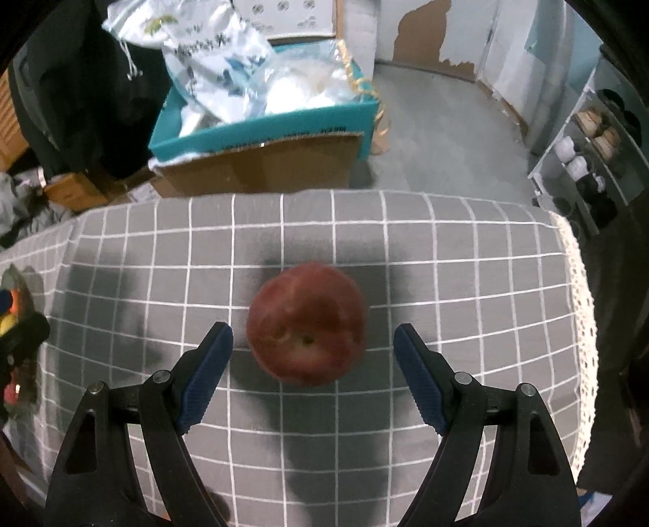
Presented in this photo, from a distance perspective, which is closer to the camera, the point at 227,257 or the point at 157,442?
the point at 157,442

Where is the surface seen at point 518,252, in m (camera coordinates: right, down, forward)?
(0.190, -0.009, 0.176)

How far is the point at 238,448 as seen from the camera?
147 millimetres

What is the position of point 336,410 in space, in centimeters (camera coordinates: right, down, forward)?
(1.6, 10.9, 16.0)

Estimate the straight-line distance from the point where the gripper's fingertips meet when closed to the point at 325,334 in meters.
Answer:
0.008

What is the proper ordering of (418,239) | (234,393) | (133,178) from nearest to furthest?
(234,393) → (418,239) → (133,178)

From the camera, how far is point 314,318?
12.1 centimetres

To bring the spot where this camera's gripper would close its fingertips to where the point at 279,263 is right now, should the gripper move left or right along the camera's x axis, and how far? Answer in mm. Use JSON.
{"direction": "left", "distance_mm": 28}

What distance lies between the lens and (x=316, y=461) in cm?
14.4

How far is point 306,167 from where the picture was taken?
403 millimetres

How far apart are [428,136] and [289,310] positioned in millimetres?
944

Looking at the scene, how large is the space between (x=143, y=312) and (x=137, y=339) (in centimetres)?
2.6

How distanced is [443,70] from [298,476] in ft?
5.891

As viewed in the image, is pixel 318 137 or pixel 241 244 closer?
pixel 241 244

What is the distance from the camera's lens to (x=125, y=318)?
0.180m

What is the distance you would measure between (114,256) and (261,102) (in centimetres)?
29.9

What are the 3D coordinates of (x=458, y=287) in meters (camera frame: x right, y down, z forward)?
(0.120, 0.021, 0.182)

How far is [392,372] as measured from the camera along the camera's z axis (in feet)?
0.553

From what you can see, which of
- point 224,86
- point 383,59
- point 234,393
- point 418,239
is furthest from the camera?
point 383,59

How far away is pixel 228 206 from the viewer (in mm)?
197

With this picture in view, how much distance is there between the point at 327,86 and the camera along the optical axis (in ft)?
1.027

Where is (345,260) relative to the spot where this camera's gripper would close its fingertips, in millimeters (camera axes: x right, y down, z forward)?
(23, -38, 62)

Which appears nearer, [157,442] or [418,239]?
[157,442]

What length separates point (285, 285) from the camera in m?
0.129

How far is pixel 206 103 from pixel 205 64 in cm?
7.1

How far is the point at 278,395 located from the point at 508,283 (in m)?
0.218

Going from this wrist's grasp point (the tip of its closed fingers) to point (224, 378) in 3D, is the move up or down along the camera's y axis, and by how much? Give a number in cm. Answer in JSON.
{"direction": "down", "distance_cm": 5.3}
